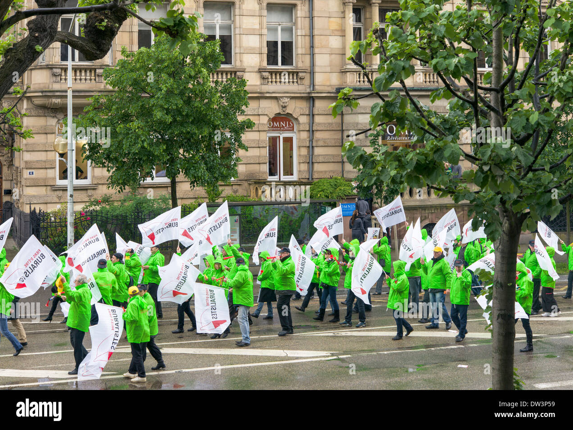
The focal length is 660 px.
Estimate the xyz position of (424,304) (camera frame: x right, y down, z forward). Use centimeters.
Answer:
(312, 204, 1493)

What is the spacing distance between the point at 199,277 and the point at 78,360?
4.47m

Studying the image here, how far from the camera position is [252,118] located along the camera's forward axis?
87.9 ft

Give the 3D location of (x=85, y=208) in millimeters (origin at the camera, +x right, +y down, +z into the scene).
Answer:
(-7173, -224, 23475)

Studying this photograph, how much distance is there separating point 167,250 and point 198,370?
11.6 metres

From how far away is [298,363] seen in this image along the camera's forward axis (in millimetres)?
11250

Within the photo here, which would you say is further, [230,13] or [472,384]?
[230,13]

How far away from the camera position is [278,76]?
89.5ft

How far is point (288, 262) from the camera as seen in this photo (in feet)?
45.5

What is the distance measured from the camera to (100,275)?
1220cm

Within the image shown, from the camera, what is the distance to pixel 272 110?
27124 millimetres

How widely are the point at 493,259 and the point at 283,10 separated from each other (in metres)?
18.1

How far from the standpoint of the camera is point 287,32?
27.8 m

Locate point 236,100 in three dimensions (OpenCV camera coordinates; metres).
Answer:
(-1.52, -3.52, 20.22)

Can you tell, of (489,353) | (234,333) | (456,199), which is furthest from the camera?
(234,333)

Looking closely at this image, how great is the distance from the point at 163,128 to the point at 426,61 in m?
13.6

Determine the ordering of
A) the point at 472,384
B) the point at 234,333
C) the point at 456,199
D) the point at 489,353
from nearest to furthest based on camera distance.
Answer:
the point at 456,199
the point at 472,384
the point at 489,353
the point at 234,333

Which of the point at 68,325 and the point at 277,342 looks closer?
the point at 68,325

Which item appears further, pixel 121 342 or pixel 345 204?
pixel 345 204

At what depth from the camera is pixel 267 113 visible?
27015mm

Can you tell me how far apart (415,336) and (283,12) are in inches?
720

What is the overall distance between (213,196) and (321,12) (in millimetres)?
9959

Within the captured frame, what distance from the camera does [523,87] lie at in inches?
245
